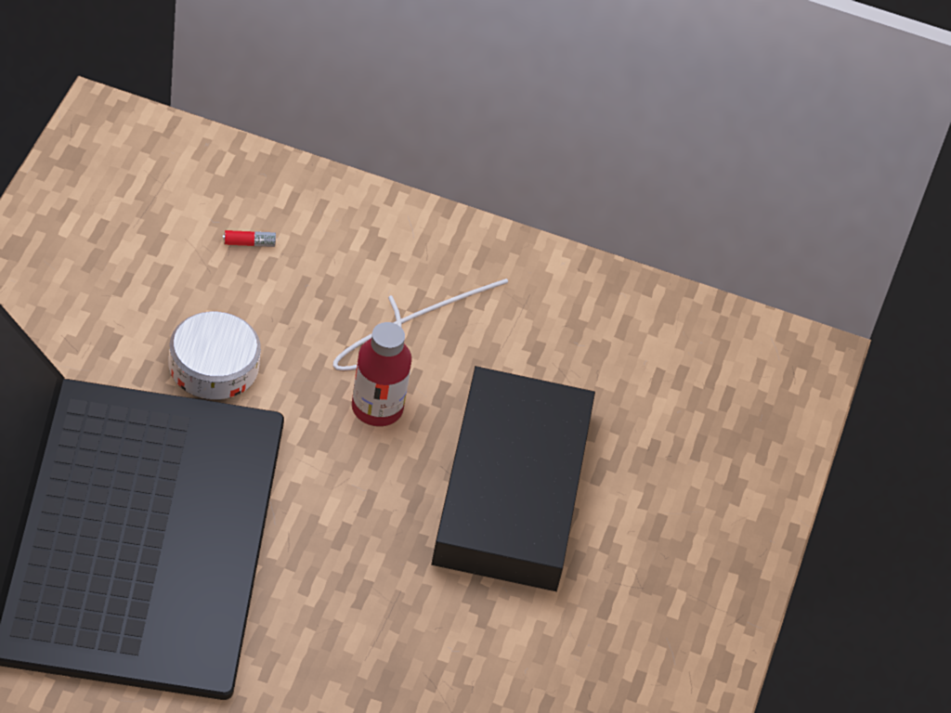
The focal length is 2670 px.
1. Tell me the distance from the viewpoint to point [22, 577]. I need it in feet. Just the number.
7.6
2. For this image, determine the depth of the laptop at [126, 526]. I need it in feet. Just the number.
7.8
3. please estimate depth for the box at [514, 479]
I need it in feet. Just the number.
8.0
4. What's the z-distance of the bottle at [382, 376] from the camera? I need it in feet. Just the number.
8.0
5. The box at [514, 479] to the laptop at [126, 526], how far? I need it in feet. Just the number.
1.2
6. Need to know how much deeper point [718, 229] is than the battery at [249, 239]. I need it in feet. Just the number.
1.4
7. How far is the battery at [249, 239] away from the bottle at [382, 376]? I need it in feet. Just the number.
0.8
